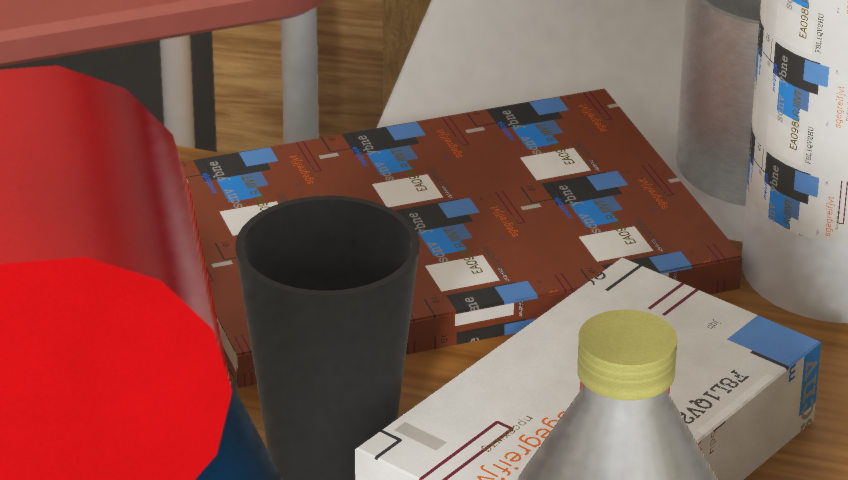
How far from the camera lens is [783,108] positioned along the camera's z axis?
120.2 cm

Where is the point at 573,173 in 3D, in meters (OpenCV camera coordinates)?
(0.068, -0.030, 1.310)

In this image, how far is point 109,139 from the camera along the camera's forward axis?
58.4 cm

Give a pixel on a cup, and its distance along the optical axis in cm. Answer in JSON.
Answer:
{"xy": [331, 335], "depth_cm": 108.4}

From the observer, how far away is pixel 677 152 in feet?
4.430

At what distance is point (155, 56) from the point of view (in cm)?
305.3

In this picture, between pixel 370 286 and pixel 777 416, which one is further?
pixel 777 416

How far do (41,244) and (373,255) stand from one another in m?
0.593

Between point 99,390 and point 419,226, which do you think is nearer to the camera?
point 99,390

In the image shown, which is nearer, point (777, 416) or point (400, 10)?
point (777, 416)

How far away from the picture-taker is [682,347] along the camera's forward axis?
1152mm

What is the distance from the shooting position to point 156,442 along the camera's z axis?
0.565m

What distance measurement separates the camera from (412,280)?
1097mm

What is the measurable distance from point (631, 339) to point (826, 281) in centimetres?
37.1

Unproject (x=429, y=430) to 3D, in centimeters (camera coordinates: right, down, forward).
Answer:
(0.2, 7.3, 110.4)

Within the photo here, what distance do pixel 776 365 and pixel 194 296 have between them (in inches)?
24.24

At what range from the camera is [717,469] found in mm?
1122

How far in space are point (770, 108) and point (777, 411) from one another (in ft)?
0.456
